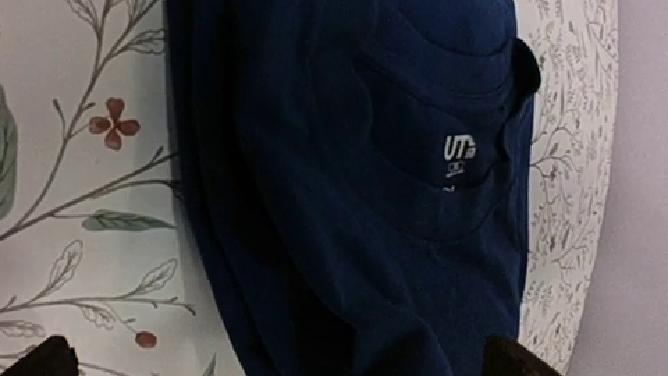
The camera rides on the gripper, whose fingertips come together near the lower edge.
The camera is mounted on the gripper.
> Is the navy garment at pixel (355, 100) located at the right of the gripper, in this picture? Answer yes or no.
Yes
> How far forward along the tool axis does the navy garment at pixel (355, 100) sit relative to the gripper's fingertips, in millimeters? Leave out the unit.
88
